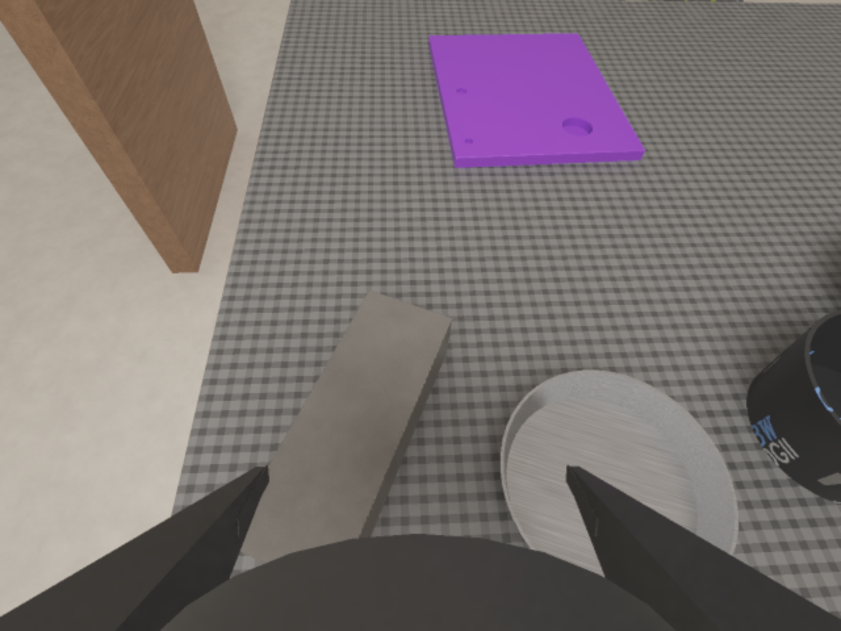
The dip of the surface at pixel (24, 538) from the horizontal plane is 0°.
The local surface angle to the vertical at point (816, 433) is 6°.
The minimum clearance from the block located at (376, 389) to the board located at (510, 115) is 6.7 in.
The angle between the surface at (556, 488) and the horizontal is 0°.
